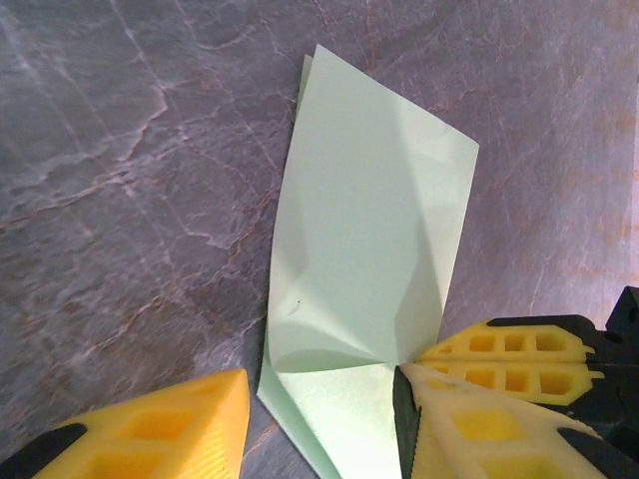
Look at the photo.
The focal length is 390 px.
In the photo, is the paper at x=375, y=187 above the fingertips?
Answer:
yes
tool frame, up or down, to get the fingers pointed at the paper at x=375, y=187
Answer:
up
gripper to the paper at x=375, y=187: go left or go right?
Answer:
right
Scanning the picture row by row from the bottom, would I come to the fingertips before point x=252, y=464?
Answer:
no
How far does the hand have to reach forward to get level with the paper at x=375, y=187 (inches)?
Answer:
2.7
